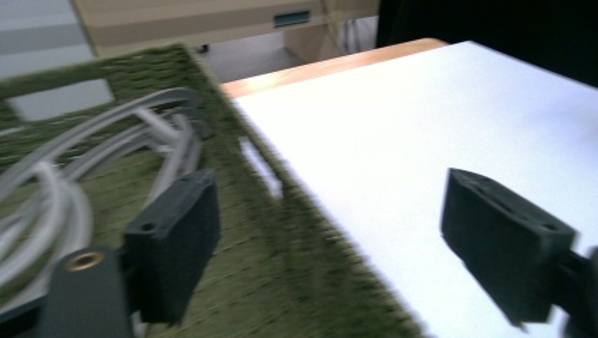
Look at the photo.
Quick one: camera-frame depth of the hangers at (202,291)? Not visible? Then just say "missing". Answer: missing
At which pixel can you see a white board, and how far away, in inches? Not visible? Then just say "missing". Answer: (423,120), 17.3 inches
